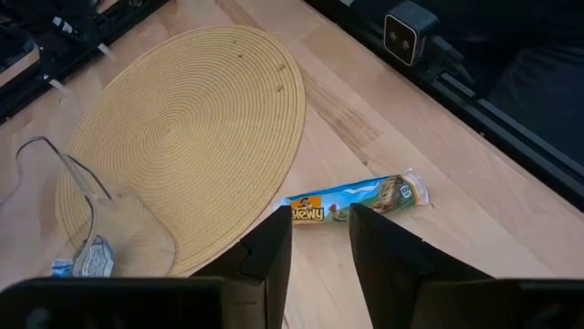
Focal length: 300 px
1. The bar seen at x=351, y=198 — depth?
25.7 centimeters.
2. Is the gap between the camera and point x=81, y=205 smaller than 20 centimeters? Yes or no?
No.
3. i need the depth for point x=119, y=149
41.3 centimeters.
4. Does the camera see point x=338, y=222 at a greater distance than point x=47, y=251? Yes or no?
No.
